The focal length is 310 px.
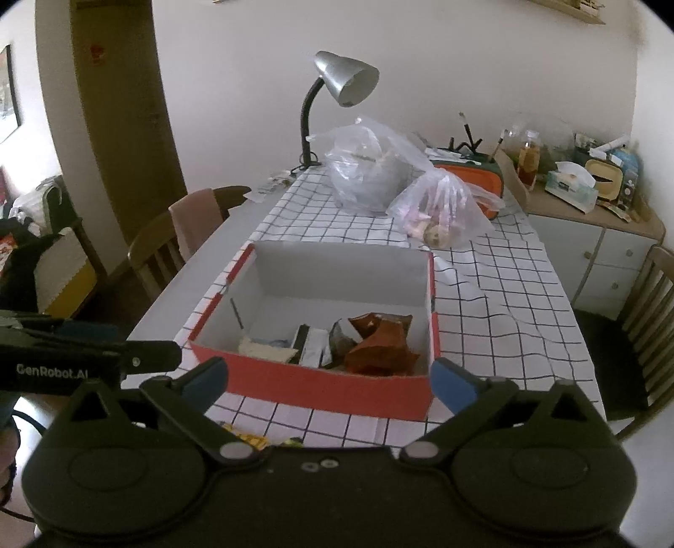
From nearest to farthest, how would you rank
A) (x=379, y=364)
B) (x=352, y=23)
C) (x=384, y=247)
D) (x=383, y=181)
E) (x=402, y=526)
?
(x=402, y=526)
(x=379, y=364)
(x=384, y=247)
(x=383, y=181)
(x=352, y=23)

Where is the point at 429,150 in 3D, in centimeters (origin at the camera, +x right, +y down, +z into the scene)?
(23.6, -32.7, 67.7)

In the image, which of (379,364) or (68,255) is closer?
(379,364)

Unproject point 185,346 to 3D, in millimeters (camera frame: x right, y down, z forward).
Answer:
(-237, 96, 465)

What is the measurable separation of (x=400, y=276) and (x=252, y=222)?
45.6cm

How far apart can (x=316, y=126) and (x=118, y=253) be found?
182.3cm

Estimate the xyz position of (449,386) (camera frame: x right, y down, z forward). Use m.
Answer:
(0.044, 0.037, 0.106)

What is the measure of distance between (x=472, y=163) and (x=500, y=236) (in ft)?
0.586

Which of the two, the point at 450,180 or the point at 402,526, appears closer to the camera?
the point at 402,526

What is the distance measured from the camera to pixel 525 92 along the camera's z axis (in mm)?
744

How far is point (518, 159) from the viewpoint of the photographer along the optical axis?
75.2 centimetres

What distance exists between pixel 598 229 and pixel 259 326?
94.4 centimetres

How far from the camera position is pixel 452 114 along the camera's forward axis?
873 millimetres

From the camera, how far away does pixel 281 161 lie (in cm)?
111.2

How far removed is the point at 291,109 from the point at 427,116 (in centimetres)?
47.3

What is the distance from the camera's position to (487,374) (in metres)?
0.386

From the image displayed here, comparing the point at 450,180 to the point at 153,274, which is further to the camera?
the point at 153,274

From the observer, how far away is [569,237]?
0.702 meters

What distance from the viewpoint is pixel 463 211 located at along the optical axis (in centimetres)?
55.8

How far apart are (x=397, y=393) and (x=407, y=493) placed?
0.893 feet

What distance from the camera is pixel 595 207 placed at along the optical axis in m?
0.709

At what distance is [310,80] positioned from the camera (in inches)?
35.31

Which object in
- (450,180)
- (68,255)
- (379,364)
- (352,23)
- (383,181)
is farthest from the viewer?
(68,255)
